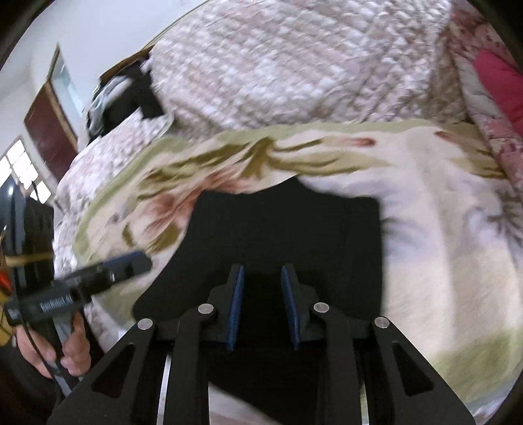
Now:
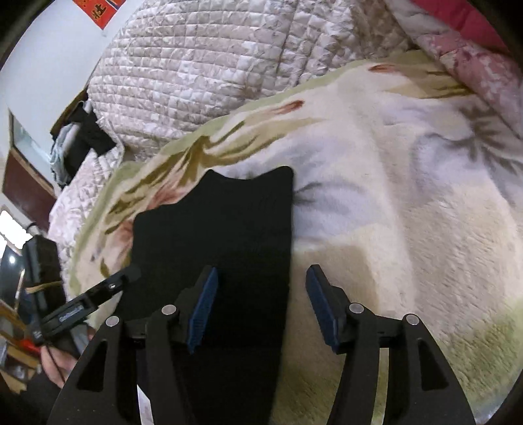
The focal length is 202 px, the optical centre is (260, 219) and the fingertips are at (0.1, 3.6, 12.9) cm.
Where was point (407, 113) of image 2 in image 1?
[463, 185]
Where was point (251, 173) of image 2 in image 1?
[334, 192]
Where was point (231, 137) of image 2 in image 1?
[305, 150]
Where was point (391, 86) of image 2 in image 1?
[451, 155]
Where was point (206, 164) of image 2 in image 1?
[273, 166]
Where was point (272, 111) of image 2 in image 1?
[347, 140]
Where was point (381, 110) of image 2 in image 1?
[445, 176]
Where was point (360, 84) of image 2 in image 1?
[427, 145]
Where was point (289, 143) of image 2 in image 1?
[369, 177]
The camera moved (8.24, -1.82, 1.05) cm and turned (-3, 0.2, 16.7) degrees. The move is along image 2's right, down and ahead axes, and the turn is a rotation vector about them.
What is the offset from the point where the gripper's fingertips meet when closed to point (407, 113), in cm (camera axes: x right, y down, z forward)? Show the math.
In image 1: (463, 185)
Lens distortion: too large to triangulate
Depth ≈ 12.3 cm
Right of the camera ≈ 13.0 cm
Down from the camera ≈ -9.3 cm
From the fingertips = (right, down, depth) − fingertips = (13.0, -9.3, 12.3) − (0.1, 3.6, 12.9) = (12.9, -12.9, -0.6) cm
Would the fingertips close on that exact spot? no
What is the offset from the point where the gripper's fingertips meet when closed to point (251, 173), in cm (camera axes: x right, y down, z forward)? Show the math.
In image 1: (334, 192)
Lens distortion: small
Corrected for the turn = (334, 192) rotated by (3, -0.2, -16.7) degrees = (322, 161)
Shift in x = 322 − 251 = 71 px
Pixels from centre = 322 − 260 = 62 px
Depth = (focal length × move right − pixels from centre × move ahead) ÷ shift = (202 × 8.24 − 62 × 1.05) ÷ 71 = (1664.48 − 65.1) ÷ 71 = 1599.38 ÷ 71 = 22.5 cm
Right of the camera = (x − centre x) × depth ÷ focal length = (251 − 260) × 22.5 ÷ 202 = -1.0 cm
Down from the camera = (y − centre y) × depth ÷ focal length = (173 − 219) × 22.5 ÷ 202 = -5.1 cm
From the fingertips = (right, down, depth) − fingertips = (-1.0, -5.1, 22.5) − (0.1, 3.6, 12.9) = (-1.1, -8.7, 9.6) cm
Would the fingertips close on that exact spot? no
